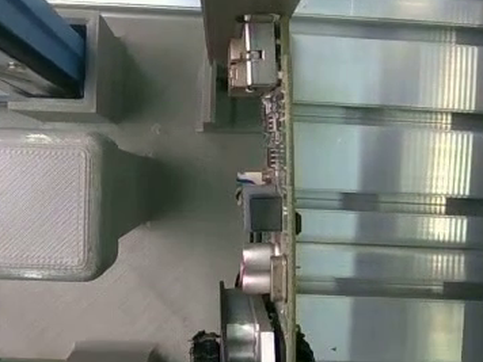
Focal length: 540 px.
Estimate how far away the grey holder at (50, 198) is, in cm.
9.7
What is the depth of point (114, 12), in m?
0.242
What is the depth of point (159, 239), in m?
0.236
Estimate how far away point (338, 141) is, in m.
0.243
